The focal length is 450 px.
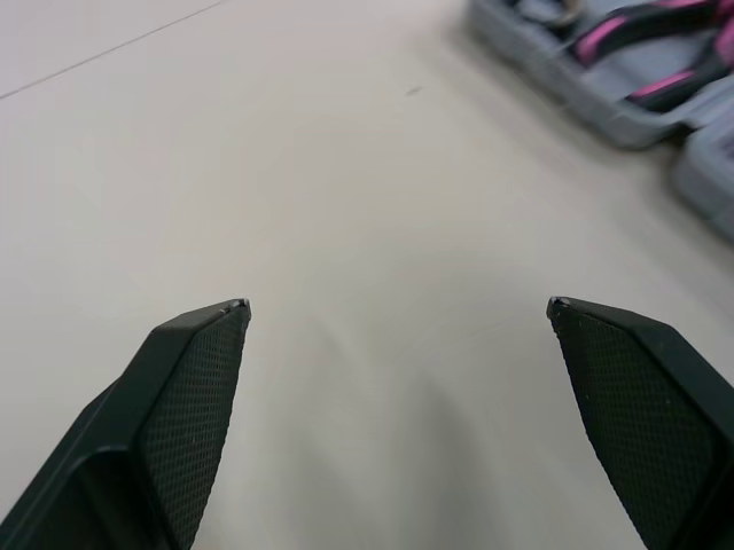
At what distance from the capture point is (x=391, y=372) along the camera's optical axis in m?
0.139

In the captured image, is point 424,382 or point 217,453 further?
point 424,382

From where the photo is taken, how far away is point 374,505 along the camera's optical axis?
0.120 metres

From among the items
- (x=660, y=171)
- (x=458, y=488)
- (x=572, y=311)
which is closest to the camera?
(x=572, y=311)

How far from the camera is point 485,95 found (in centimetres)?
20.3

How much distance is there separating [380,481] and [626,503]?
6.7 centimetres

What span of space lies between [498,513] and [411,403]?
0.037 meters

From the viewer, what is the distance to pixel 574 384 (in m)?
0.091

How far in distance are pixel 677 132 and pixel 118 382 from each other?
207 millimetres

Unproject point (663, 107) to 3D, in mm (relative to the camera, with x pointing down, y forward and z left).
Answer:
(-66, 174, -116)

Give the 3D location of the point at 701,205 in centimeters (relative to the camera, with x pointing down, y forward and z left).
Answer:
(-2.6, 16.7, -12.5)

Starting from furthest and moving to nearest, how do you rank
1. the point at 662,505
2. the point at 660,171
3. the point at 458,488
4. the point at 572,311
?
the point at 660,171, the point at 458,488, the point at 572,311, the point at 662,505

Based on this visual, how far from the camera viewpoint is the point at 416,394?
5.32 inches

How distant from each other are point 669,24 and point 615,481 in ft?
0.716

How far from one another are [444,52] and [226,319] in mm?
187

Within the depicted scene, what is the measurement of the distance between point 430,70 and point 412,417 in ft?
0.531

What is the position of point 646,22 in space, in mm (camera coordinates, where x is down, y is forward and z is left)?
(-112, 197, -123)

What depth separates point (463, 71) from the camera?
21.1 cm

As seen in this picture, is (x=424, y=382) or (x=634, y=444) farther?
(x=424, y=382)

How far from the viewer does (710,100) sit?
0.174 meters

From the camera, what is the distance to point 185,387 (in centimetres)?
6.7

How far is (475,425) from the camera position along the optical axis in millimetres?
126
